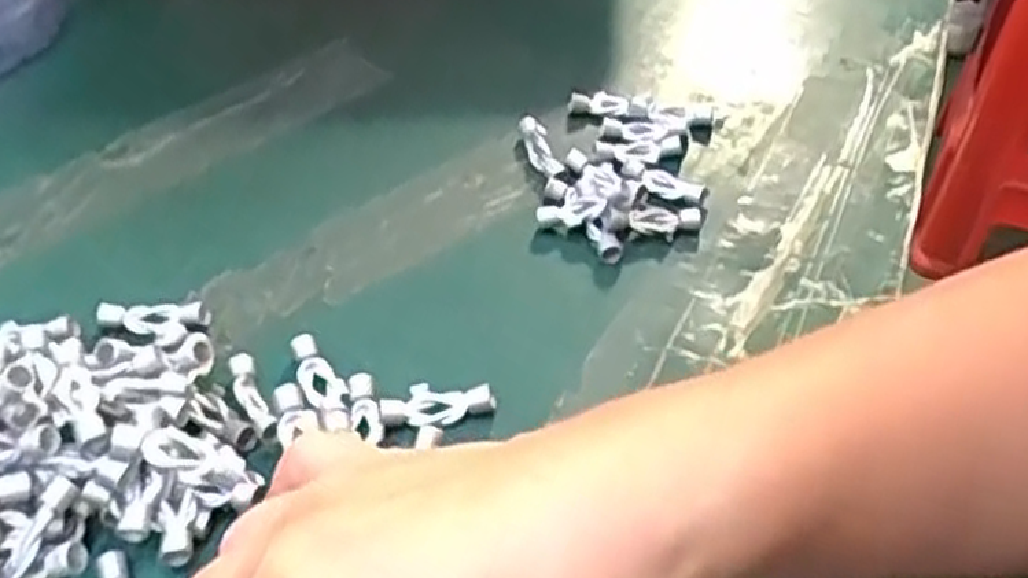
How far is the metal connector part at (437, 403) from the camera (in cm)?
34.6
